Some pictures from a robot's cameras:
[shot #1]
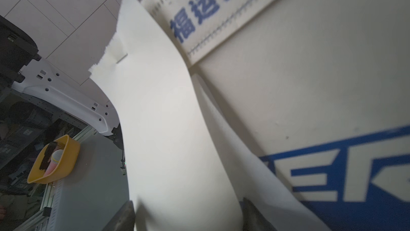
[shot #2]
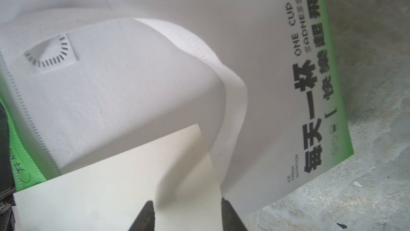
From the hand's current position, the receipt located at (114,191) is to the left.
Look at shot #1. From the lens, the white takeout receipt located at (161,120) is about 8.4 cm away.
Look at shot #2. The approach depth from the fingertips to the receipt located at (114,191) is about 1.5 cm.
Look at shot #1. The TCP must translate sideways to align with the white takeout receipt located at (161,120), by 1.3 cm left.
